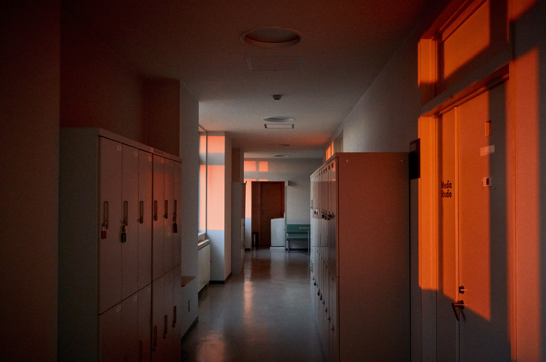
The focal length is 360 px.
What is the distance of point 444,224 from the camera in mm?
2773

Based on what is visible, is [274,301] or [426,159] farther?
[274,301]

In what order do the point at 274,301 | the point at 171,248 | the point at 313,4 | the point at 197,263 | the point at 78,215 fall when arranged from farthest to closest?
the point at 274,301 → the point at 197,263 → the point at 171,248 → the point at 313,4 → the point at 78,215

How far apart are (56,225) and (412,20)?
120 inches

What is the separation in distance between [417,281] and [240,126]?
5.46m

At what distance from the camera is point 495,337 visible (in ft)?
6.62

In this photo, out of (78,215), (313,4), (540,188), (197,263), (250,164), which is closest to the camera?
(540,188)

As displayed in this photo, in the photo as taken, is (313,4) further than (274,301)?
No

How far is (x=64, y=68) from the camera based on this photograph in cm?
303

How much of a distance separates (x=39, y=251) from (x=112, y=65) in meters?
2.41

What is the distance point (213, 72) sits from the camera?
436cm

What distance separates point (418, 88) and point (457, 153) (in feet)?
2.47

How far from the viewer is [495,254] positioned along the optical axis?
80.8 inches

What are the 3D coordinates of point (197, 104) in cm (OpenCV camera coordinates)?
(-116, -119, 561)

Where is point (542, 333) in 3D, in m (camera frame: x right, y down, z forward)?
(1.18, 0.67, 1.51)

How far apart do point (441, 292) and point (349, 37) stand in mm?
2356

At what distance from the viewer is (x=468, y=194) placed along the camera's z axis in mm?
2385

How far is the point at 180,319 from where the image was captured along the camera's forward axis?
376 cm

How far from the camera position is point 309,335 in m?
4.84

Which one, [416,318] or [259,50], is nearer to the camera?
[416,318]

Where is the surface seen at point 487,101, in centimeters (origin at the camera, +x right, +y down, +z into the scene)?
(131, -49, 215)

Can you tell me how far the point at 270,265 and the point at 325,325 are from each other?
637 cm

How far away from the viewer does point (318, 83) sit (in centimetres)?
471
